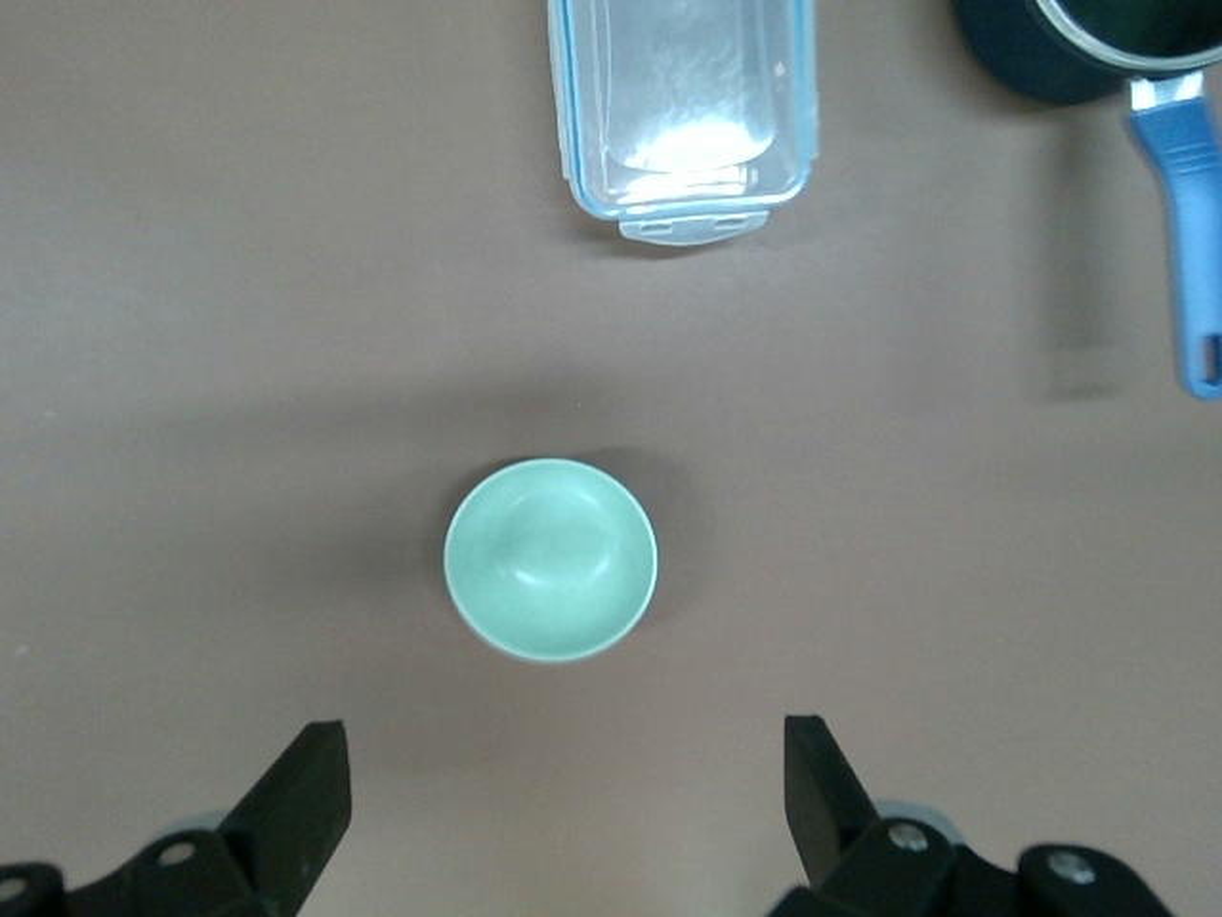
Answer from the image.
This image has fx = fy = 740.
How far does the camera sit from the green bowl at (x=548, y=558)? Answer in a sentence.

The green bowl at (x=548, y=558) sits about 51.0 cm away.

Does the green bowl at (x=548, y=558) have a width larger than 30 cm? Return a boolean.

false

